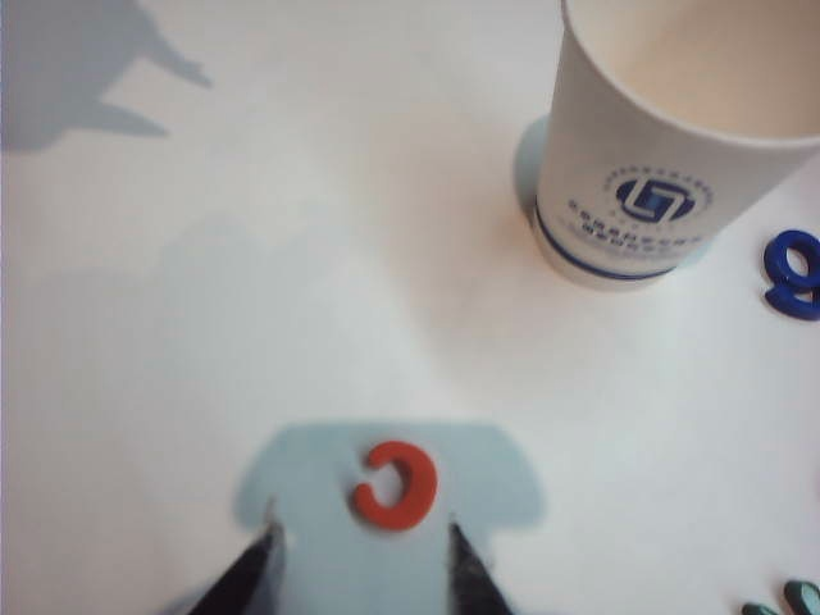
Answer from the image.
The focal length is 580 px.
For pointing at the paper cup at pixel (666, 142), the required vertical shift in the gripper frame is up.
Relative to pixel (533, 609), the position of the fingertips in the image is higher.
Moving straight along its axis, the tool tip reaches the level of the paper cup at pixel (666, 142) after 6.2 cm.
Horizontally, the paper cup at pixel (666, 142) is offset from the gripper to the right.
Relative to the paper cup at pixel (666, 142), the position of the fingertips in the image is lower.
